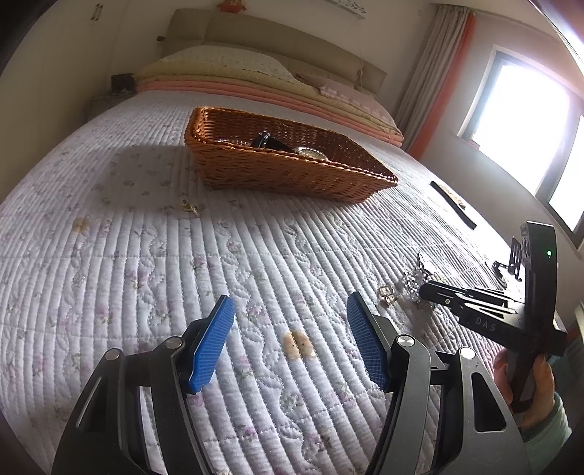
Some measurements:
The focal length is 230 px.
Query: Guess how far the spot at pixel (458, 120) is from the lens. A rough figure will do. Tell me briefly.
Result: Approximately 142 cm.
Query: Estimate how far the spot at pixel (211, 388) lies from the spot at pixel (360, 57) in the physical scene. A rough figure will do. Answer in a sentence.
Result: That's roughly 225 cm.
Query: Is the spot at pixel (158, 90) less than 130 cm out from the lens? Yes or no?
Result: Yes
